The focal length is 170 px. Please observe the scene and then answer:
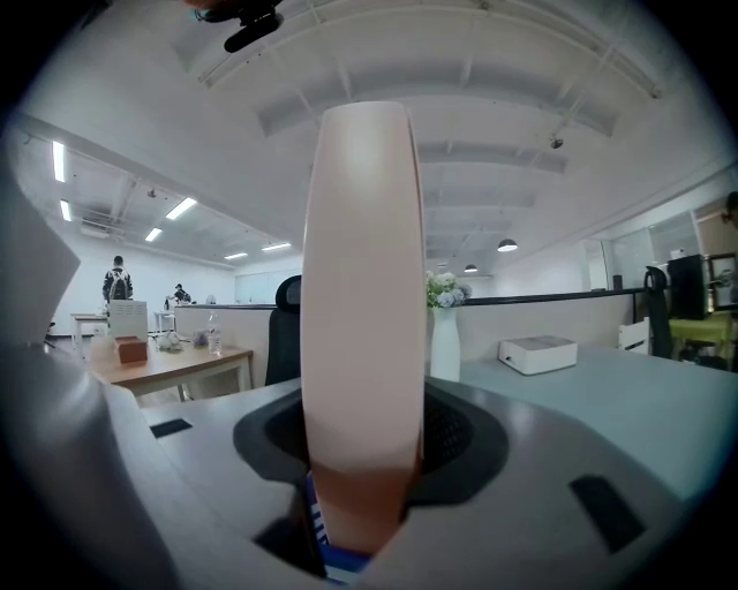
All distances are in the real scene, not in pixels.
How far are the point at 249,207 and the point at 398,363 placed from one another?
298.0 cm

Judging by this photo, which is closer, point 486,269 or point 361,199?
point 361,199

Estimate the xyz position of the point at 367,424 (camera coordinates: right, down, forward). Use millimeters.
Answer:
(-1, 59, 66)

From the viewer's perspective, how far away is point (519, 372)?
1.488ft

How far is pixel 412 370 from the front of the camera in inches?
2.66

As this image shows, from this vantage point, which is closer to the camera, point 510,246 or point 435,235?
point 510,246

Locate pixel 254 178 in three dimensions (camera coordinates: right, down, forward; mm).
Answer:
(-1712, -1693, 2046)

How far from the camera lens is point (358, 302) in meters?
0.070

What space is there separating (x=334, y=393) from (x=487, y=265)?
21.918 ft

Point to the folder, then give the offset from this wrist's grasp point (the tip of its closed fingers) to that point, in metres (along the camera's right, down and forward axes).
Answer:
(360, 310), offset (0.003, -0.045, -0.037)

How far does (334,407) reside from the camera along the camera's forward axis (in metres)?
0.067

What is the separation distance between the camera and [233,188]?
1772 millimetres

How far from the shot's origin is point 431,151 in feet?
8.376

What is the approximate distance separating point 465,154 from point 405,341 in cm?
392.5

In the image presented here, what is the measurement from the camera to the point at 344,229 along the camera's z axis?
0.248 ft

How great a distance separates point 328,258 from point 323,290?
1.4cm

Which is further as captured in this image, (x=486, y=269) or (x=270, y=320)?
(x=486, y=269)

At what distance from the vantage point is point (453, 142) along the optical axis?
7.476ft
